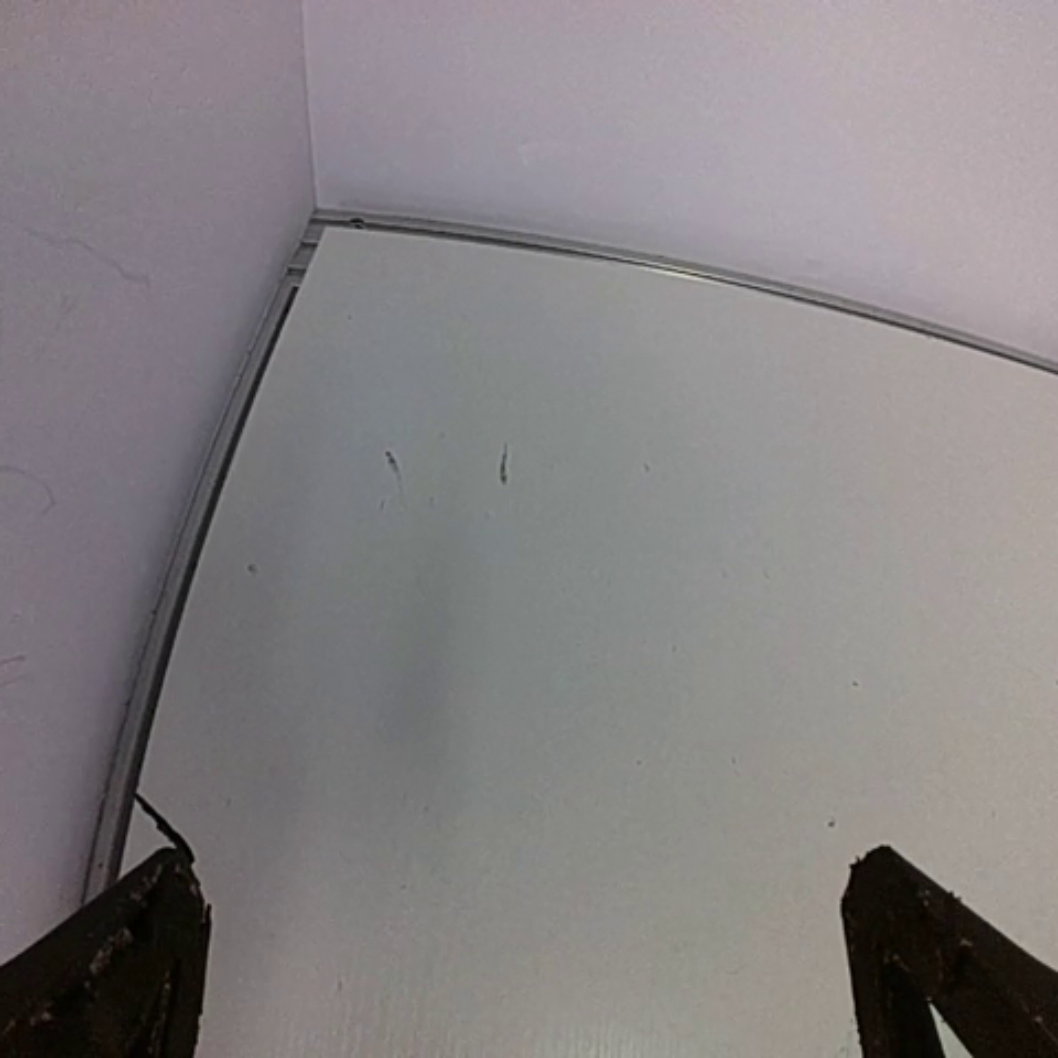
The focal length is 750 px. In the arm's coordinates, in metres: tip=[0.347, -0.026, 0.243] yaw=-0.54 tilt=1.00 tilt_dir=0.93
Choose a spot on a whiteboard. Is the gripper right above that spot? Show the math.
Whiteboard: pixel (627, 596)
Where the gripper would land: (454, 918)
Error right in the picture: about 0.086 m
Error up in the picture: about 0.166 m
Picture right, in the arm's axes = (cos(yaw), sin(yaw)) = (cos(-0.54), sin(-0.54)) = (0.858, -0.514)
Picture up, in the arm's axes = (-sin(yaw), cos(yaw)) = (0.514, 0.858)
Move = error right * picture right + error up * picture up = 0.086 * (0.858, -0.514) + 0.166 * (0.514, 0.858) = (0.159, 0.098) m
New position = tip + move = (0.347, -0.026) + (0.159, 0.098) = (0.506, 0.072) m
Length of the move = sqrt(0.159^2 + 0.098^2) = 0.187 m
Lined up (within 0.02 m)? 0.187 >= 0.02, so no
